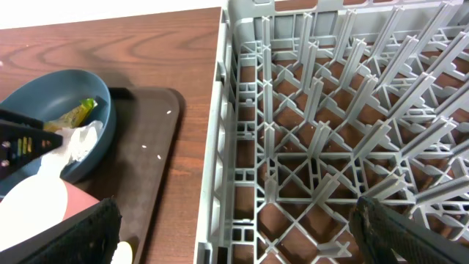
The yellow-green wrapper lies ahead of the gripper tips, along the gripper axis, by twenty-six centimetres.
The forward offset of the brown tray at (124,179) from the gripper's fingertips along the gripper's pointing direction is twenty centimetres.
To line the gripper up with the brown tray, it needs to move fifteen centimetres left.
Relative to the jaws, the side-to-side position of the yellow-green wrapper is twenty-five centimetres left.
